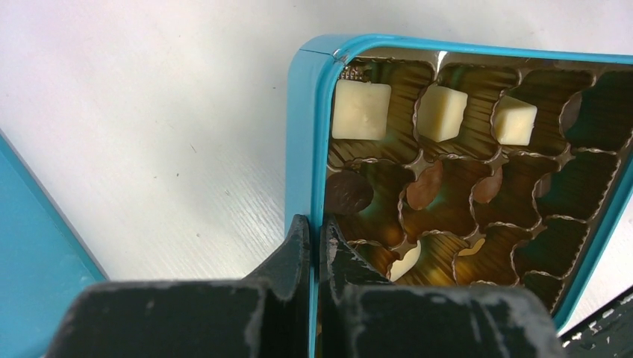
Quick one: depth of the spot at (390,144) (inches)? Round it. 6
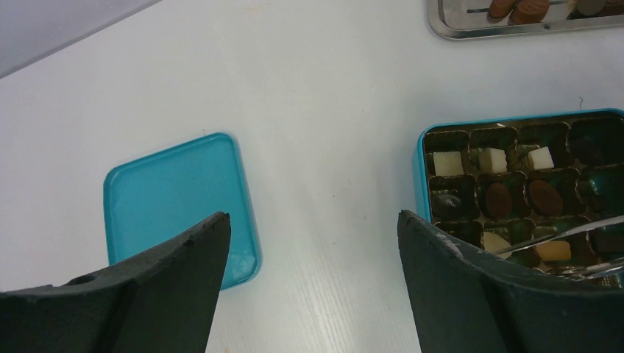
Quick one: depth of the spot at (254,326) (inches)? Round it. 14
